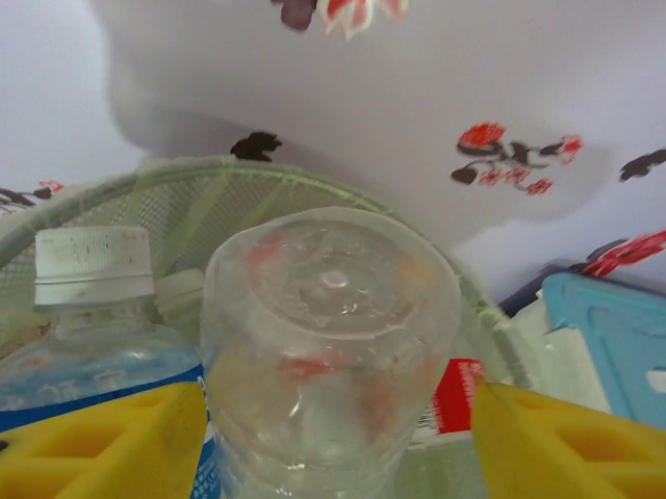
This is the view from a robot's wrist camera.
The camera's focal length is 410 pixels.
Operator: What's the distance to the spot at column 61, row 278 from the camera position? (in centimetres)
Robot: 11.0
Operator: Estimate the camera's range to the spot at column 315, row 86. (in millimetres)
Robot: 264
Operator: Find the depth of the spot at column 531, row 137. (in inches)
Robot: 12.5
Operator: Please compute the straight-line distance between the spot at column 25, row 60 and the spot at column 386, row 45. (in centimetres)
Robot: 21.0
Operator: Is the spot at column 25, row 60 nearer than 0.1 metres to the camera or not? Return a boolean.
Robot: false
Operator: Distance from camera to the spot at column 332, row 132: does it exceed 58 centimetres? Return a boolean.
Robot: false
